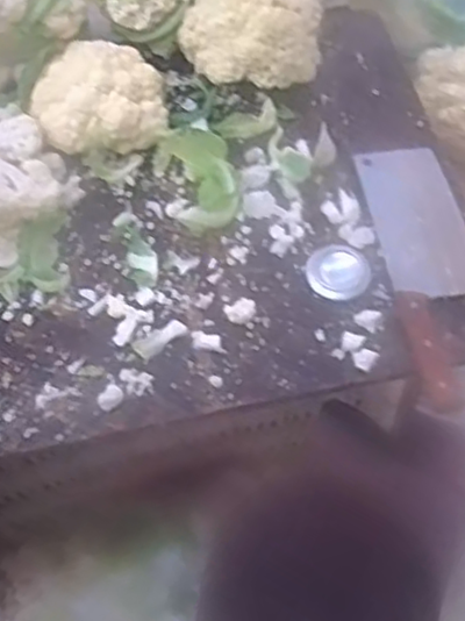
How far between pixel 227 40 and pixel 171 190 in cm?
17.8

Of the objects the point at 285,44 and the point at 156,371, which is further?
the point at 285,44

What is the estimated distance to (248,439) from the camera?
89.9 centimetres

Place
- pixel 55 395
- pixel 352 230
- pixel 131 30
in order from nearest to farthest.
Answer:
pixel 55 395 → pixel 352 230 → pixel 131 30

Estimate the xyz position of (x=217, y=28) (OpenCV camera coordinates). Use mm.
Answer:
(-16, -310, 847)

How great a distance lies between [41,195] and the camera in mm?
790

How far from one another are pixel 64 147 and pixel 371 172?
33.2 centimetres

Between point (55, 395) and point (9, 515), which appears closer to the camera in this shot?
point (55, 395)

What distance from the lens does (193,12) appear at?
0.867 meters

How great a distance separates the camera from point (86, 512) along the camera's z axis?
91.1 centimetres

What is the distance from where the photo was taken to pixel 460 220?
80.6cm

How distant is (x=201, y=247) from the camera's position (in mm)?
808

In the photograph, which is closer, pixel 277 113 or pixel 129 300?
pixel 129 300

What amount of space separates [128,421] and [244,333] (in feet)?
0.445

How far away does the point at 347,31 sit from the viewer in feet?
3.254

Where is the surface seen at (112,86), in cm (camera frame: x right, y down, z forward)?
(-12.6, -23.3, 80.8)

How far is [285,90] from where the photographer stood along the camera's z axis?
0.894 metres

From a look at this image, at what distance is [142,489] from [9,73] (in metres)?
0.498

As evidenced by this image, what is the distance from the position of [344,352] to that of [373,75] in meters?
0.378

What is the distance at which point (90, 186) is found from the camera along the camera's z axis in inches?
33.58

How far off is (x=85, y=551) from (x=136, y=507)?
0.074m

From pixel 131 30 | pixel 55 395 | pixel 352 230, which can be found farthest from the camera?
pixel 131 30

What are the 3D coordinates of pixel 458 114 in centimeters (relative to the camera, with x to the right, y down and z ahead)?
(32.5, -28.1, 110.9)
